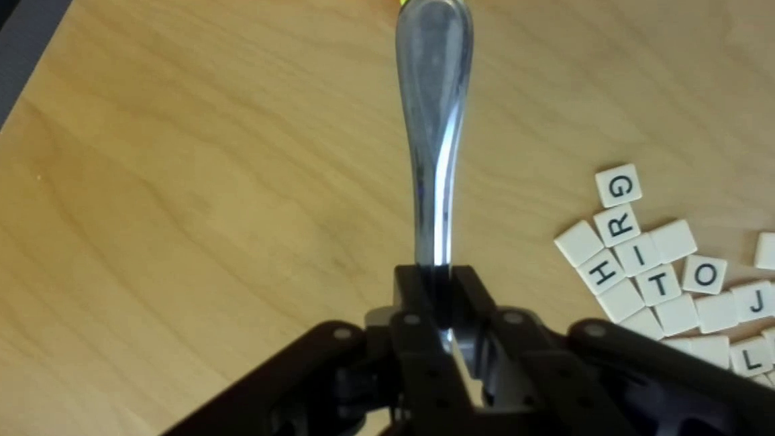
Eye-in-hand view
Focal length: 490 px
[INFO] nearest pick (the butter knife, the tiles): The butter knife.
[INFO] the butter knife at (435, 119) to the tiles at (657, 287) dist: 7 inches.
